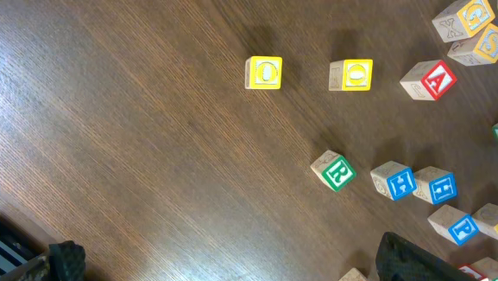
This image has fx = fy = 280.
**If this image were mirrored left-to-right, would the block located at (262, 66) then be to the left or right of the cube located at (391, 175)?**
right

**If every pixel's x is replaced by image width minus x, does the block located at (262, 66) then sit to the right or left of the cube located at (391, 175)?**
right

